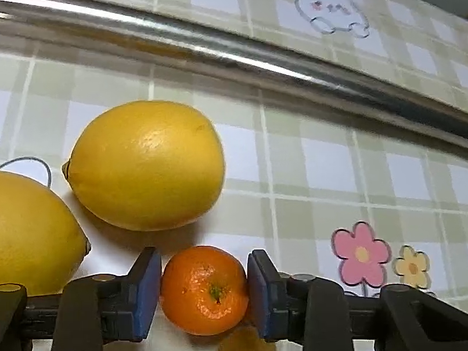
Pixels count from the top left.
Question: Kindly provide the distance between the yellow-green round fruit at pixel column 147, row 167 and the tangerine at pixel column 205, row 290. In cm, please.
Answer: 4.5 cm

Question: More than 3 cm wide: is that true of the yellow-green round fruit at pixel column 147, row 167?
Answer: Yep

